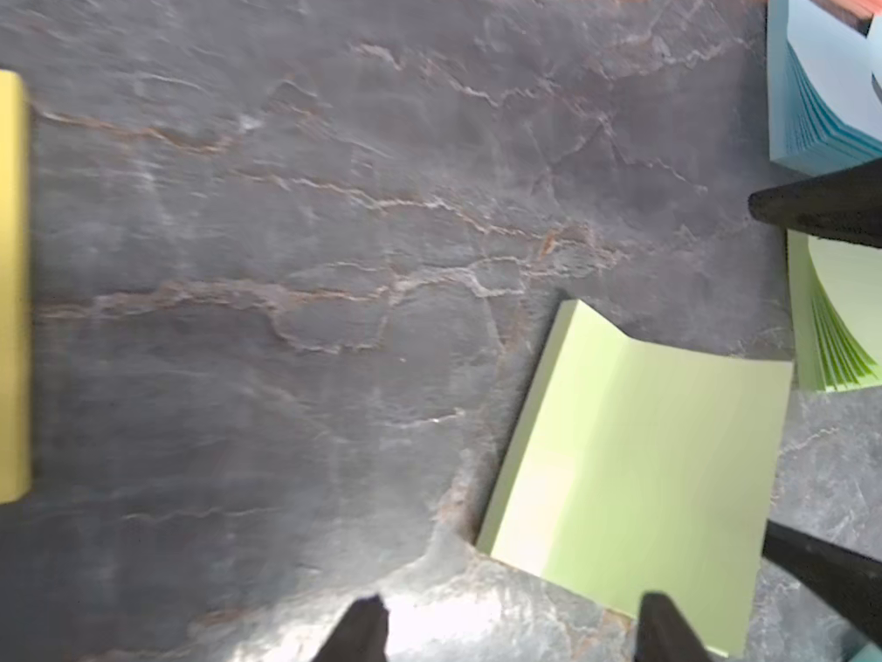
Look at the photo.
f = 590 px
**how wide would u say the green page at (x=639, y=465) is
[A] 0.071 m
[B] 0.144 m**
A

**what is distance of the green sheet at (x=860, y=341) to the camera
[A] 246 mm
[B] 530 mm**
A

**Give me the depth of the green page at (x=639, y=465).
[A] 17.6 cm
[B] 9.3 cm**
A

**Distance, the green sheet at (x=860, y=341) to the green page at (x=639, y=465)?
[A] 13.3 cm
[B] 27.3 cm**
A

